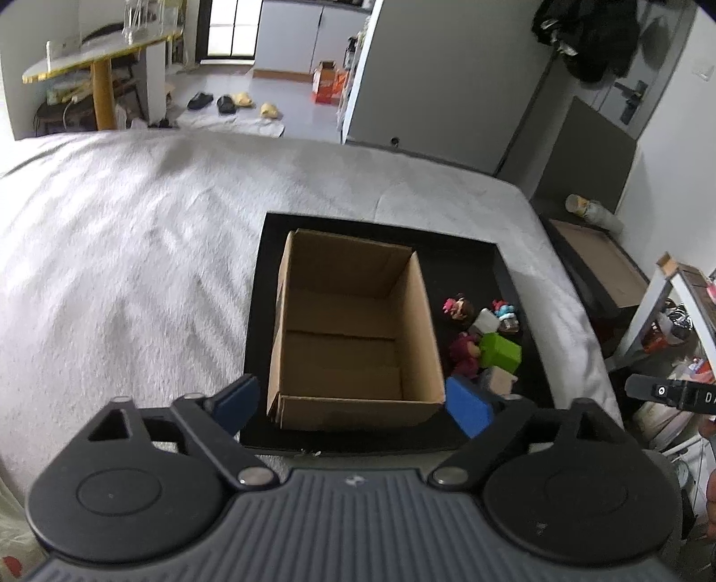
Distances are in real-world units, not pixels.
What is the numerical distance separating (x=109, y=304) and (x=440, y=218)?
0.57 metres

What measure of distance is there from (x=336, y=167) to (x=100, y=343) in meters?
0.51

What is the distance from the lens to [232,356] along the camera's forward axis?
0.32 m

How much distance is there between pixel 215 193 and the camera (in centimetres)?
44.9

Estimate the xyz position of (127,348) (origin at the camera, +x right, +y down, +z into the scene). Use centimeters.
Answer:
(-28.0, 7.9, 28.7)

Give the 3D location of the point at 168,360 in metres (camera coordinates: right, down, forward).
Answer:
(-0.217, 0.089, 0.296)

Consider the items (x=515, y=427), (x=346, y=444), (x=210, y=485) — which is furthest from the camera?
(x=346, y=444)

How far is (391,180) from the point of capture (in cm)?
55.4

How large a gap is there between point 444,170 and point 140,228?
0.64 m

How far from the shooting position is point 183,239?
1.267 ft

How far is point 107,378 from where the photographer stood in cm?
26.0

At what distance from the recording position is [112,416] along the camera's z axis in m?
0.07

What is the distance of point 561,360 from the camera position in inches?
15.58

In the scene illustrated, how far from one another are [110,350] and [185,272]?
15.5 cm

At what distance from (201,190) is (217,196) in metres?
0.04

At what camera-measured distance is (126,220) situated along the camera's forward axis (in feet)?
1.29

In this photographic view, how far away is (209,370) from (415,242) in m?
0.34

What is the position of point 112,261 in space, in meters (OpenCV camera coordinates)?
(-0.371, -0.039, 0.348)

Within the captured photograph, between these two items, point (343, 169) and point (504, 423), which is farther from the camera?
point (343, 169)

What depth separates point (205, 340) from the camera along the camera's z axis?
322 mm

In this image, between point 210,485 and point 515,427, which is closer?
point 210,485

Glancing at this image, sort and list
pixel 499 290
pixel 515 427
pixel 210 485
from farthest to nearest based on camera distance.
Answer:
pixel 499 290 > pixel 515 427 > pixel 210 485

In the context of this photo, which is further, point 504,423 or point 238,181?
point 238,181
